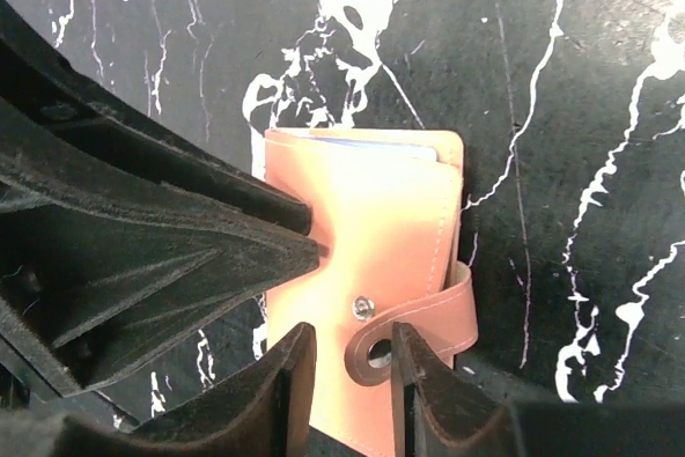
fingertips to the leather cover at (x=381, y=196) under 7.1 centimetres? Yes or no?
Yes.
